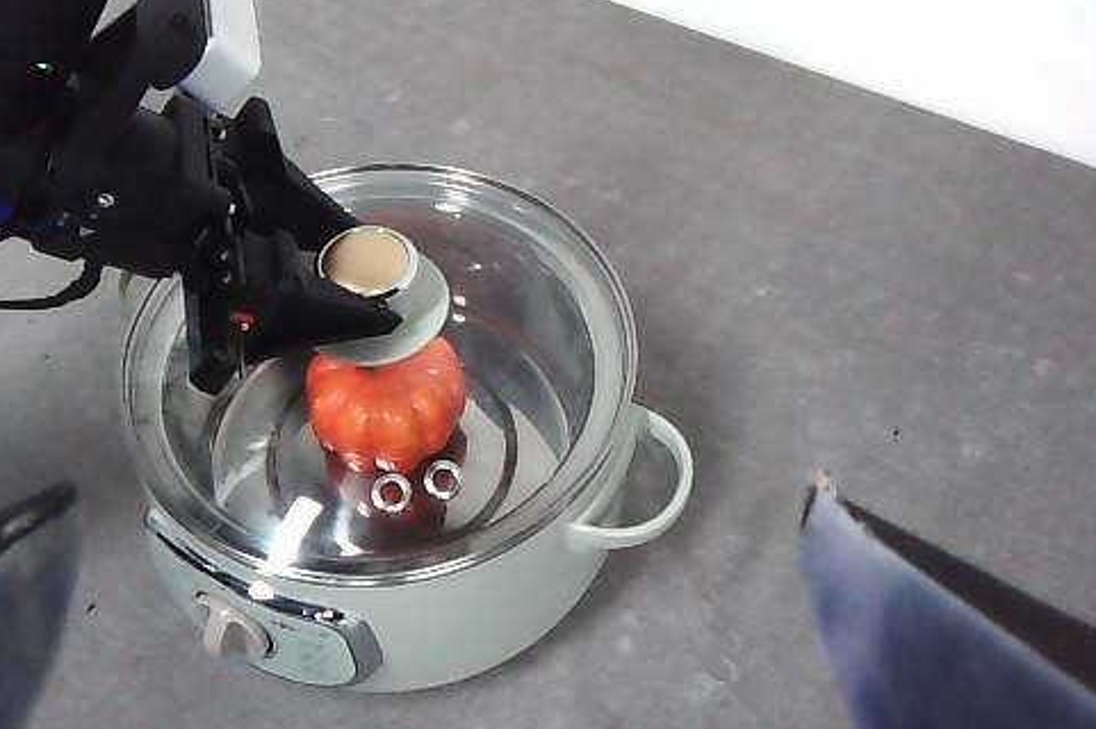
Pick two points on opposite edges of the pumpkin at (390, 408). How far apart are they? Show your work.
True span ~ 7.7 cm
Endpoints: (311, 419), (465, 398)
Span in the image = sqrt((465 - 311)**2 + (419 - 398)**2) = 155 px
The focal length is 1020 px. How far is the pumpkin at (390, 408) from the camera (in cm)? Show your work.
Distance = focal length * true span / span in the image = 1020 * 7.7 / 155 = 50.7 cm
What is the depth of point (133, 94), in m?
0.334
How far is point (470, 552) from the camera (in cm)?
41.6
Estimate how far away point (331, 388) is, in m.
0.504
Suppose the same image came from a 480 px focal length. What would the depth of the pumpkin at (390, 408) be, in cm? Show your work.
Distance = focal length * true span / span in the image = 480 * 7.7 / 155 = 23.8 cm
